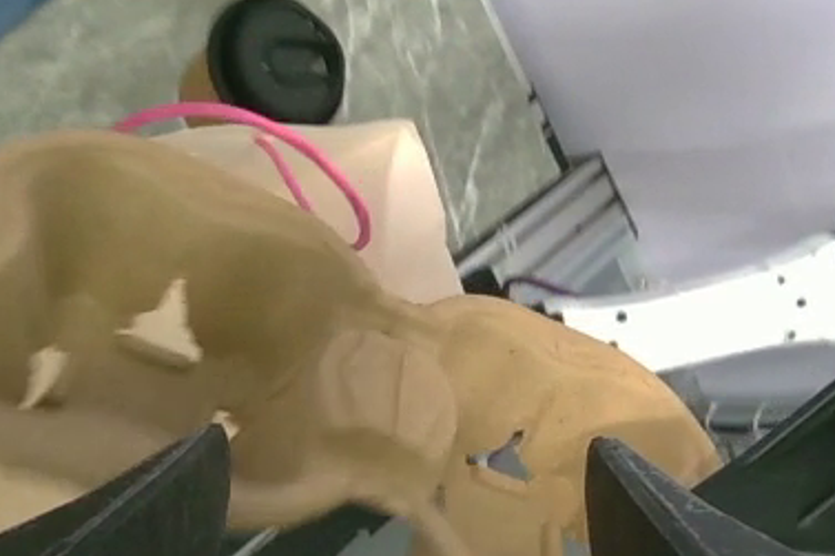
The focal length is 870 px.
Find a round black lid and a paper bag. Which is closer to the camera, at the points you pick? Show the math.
Round black lid: at (273, 56), depth ≈ 50.5 cm
Paper bag: at (382, 156), depth ≈ 33.9 cm
Comparison: 33.9 < 50.5
Answer: paper bag
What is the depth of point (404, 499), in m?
0.197
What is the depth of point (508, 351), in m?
0.249
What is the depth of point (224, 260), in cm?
21.6
